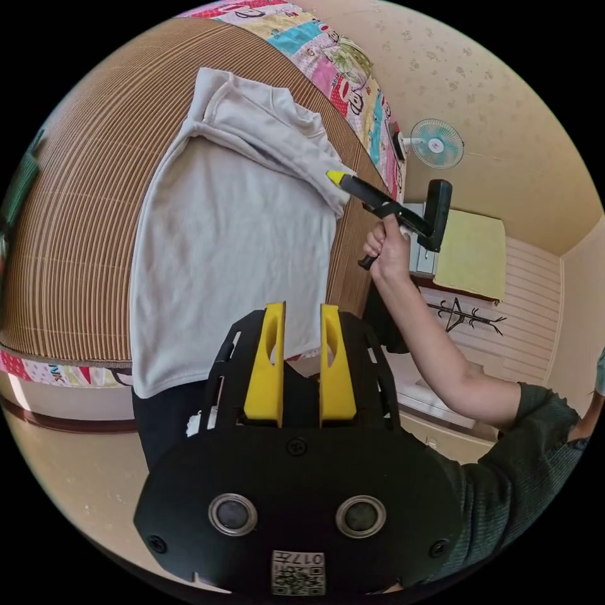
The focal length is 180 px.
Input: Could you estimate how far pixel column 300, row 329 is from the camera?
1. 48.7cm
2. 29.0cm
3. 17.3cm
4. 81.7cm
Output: 1
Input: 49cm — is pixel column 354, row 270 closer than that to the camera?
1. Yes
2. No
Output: 2
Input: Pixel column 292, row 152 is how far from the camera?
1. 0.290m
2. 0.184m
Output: 1
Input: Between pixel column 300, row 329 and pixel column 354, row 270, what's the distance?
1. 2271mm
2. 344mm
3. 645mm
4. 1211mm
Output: 2
